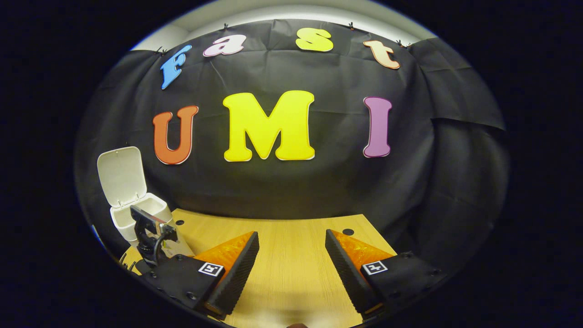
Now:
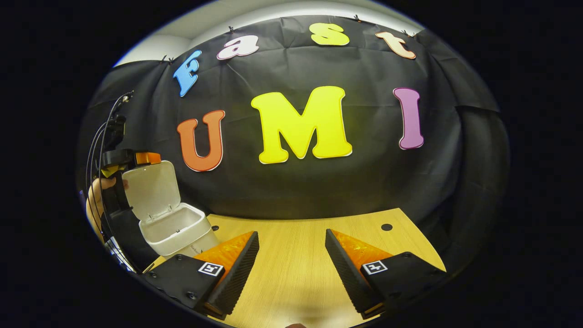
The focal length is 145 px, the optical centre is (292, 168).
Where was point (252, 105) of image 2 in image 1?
[224, 103]
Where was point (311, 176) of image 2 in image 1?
[273, 177]
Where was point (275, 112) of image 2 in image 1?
[244, 112]
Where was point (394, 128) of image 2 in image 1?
[360, 136]
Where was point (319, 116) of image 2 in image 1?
[286, 119]
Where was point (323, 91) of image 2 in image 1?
[293, 95]
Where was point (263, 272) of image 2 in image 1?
hidden
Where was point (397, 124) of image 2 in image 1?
[363, 132]
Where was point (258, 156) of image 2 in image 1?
[223, 154]
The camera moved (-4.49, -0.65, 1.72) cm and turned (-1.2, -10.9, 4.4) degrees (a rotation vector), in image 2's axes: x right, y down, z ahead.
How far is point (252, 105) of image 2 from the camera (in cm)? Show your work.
Same point in image 1: (224, 103)
Lens distortion: too large to triangulate
Estimated depth ≈ 53.4 cm
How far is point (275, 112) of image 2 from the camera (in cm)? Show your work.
Same point in image 1: (244, 112)
Lens distortion: too large to triangulate
Estimated depth ≈ 53.4 cm
